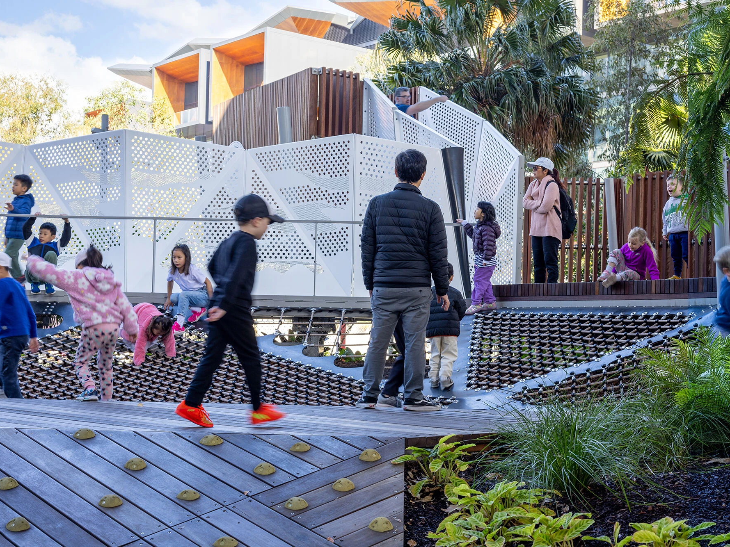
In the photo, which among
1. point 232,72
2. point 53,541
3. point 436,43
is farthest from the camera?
point 232,72

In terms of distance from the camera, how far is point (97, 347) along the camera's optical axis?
5.51 metres

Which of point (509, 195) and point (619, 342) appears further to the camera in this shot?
point (509, 195)

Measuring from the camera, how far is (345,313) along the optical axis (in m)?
10.1

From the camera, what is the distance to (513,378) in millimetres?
7081

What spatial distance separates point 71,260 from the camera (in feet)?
38.5

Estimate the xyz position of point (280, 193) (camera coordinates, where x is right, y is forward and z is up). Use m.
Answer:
(-1.45, 12.29, 1.37)

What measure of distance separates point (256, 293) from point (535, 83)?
431 inches

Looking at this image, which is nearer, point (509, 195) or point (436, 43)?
point (509, 195)

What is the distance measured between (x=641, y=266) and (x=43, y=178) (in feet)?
32.1

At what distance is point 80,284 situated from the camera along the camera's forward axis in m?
5.38

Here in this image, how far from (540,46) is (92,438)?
59.2 feet

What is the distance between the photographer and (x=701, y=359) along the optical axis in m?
4.62

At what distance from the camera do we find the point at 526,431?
3568 mm

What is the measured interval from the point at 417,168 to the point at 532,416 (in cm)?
176

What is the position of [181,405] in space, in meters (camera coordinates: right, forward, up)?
(-0.99, 3.86, -0.71)

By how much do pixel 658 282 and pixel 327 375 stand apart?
3764 mm

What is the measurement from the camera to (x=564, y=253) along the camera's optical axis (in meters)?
11.6

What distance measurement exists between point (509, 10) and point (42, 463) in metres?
18.5

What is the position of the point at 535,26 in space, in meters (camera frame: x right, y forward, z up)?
(4.55, 19.06, 6.61)

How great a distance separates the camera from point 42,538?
9.46ft

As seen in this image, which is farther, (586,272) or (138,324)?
(586,272)

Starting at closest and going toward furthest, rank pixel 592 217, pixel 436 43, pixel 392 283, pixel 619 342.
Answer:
pixel 392 283
pixel 619 342
pixel 592 217
pixel 436 43
